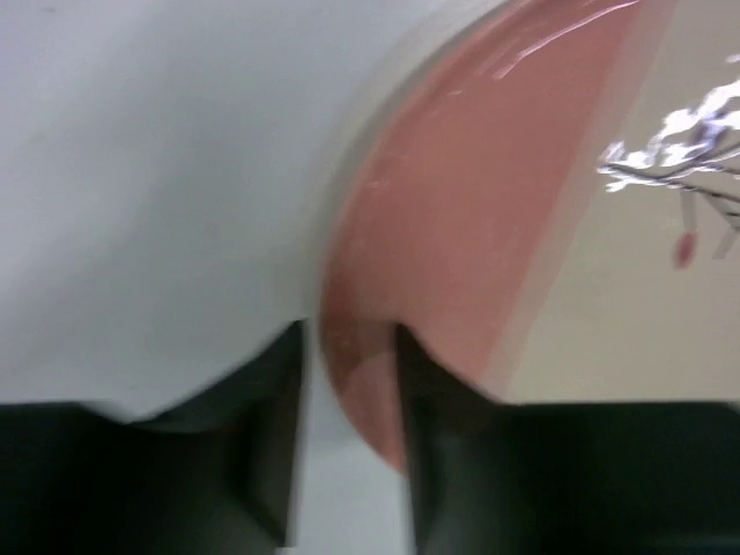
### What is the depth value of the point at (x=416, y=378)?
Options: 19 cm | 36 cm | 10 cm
10 cm

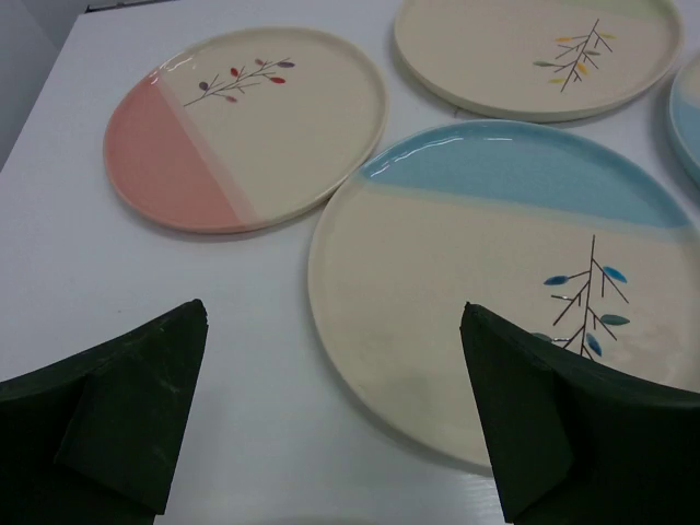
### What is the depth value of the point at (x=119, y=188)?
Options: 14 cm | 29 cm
29 cm

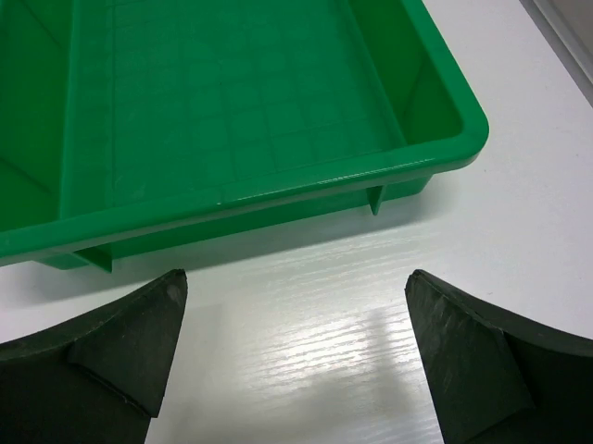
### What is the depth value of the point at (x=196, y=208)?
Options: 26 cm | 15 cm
15 cm

